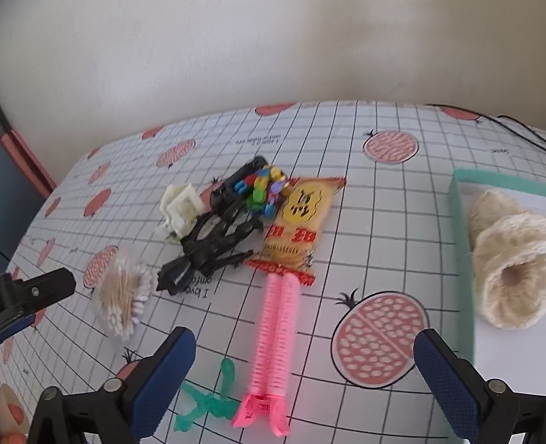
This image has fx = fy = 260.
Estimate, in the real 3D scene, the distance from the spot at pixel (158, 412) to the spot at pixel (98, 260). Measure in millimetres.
305
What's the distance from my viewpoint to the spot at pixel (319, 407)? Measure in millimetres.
133
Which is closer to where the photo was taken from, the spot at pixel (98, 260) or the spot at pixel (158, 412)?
spot at pixel (158, 412)
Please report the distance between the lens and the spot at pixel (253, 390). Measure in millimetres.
132
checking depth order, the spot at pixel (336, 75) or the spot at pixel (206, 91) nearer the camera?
spot at pixel (336, 75)
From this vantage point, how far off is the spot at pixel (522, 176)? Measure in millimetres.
195
